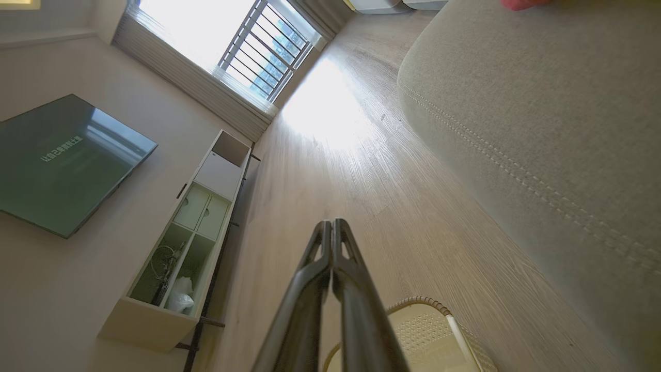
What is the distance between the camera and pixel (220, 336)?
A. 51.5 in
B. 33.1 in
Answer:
A
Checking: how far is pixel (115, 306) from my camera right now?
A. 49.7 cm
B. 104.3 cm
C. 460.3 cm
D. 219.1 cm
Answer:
B
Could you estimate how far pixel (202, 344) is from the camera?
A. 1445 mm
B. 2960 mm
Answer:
A
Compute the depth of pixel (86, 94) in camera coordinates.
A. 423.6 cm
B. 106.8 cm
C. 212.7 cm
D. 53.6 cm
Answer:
C
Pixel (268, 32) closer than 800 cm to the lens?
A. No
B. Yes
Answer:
B
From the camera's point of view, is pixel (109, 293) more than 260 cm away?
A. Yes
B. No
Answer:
B
